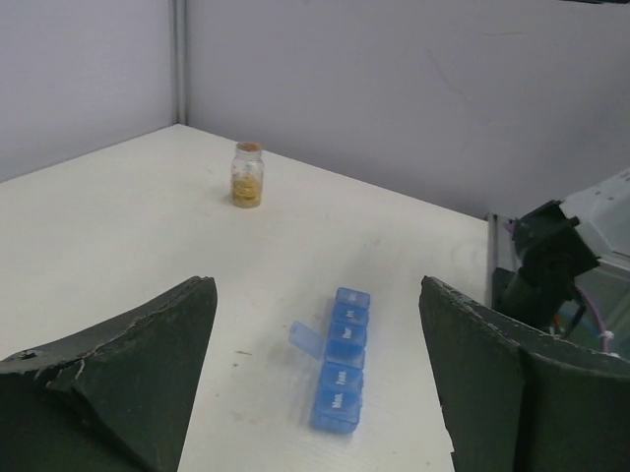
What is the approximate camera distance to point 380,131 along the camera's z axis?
2.493 feet

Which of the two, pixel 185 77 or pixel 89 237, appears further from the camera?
pixel 185 77

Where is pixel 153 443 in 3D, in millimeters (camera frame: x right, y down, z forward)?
(-41, 51, 95)

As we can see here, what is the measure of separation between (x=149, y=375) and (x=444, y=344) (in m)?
0.085

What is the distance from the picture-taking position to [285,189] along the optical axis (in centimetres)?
69.4

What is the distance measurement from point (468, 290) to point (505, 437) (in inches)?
18.94

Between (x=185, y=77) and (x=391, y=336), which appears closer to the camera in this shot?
(x=391, y=336)

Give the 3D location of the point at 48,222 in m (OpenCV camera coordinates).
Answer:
(-0.354, -0.023, 0.507)

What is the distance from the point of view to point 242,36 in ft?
2.550

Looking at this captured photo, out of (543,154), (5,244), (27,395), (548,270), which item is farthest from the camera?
(543,154)

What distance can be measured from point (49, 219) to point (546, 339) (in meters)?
0.591

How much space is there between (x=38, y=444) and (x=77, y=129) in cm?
76.3

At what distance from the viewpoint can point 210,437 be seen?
310mm

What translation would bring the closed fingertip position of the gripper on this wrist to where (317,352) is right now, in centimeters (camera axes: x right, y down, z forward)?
(0.2, 8.9, 21.7)

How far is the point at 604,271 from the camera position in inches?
25.68

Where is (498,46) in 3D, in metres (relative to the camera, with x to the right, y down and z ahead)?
(0.301, -0.317, 0.627)

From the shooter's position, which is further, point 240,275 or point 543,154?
point 543,154

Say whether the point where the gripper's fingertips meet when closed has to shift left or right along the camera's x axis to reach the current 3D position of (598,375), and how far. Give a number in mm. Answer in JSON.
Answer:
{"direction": "right", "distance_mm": 42}

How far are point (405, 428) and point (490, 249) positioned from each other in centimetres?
38.5

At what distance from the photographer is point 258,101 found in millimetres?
827

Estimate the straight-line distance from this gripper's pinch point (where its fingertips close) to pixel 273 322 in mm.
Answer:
289

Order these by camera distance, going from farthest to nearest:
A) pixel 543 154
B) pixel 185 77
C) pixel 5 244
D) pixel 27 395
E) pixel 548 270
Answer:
pixel 185 77 → pixel 543 154 → pixel 5 244 → pixel 548 270 → pixel 27 395

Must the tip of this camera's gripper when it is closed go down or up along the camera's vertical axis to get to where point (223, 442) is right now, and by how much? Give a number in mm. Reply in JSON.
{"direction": "down", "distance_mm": 145}

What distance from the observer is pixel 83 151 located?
0.705 metres

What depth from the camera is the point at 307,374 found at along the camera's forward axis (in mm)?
376

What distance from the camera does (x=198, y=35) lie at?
80.9cm

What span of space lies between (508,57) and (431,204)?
274 mm
